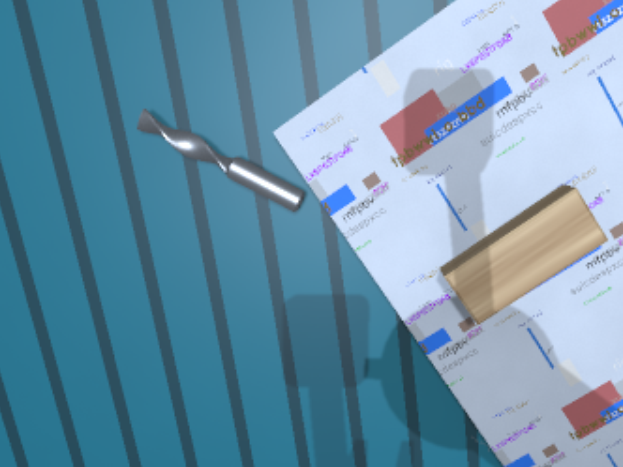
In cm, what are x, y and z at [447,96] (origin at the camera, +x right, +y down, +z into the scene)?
(6.2, -6.0, 25.0)

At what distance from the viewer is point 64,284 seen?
11.76 inches

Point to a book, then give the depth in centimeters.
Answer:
(524,130), 24.7 centimeters

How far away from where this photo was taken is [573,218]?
22.9 cm

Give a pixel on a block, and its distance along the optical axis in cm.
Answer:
(524,252), 23.4 cm

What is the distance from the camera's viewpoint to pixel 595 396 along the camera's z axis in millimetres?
261

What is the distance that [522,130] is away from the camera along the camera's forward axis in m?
0.248

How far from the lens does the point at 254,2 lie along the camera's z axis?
0.872 ft

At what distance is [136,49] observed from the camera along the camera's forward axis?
0.276 meters

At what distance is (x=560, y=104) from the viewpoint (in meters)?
0.244

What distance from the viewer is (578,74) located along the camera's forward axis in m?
0.241
